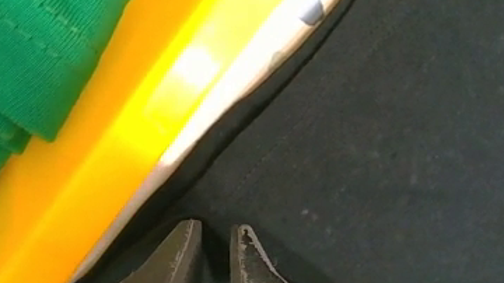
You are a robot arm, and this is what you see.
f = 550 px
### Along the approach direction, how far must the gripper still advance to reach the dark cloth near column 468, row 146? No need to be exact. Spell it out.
sixty-two millimetres

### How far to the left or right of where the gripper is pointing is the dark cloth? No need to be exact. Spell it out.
ninety-seven millimetres to the right

